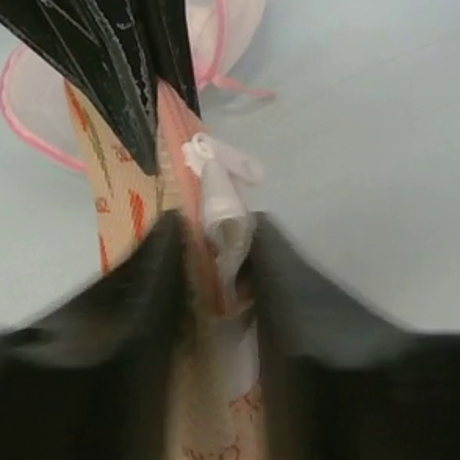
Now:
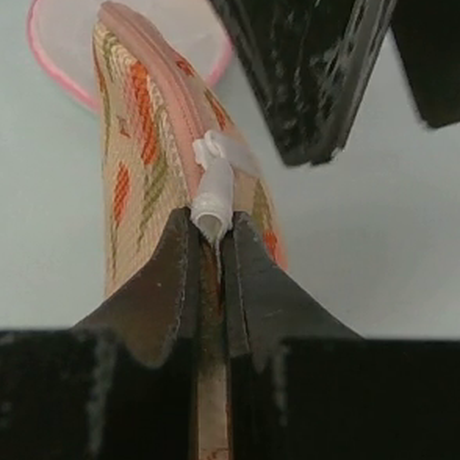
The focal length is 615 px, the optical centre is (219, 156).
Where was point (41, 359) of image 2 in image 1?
on the gripper
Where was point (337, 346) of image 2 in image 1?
on the gripper
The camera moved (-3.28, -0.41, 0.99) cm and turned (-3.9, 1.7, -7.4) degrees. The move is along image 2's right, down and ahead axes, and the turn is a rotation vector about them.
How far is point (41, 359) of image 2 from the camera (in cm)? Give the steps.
In image 1: it moves with the camera, so can't triangulate
Estimated depth ≈ 3.4 cm
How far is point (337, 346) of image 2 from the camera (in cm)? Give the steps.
In image 1: it moves with the camera, so can't triangulate
Estimated depth ≈ 3.5 cm
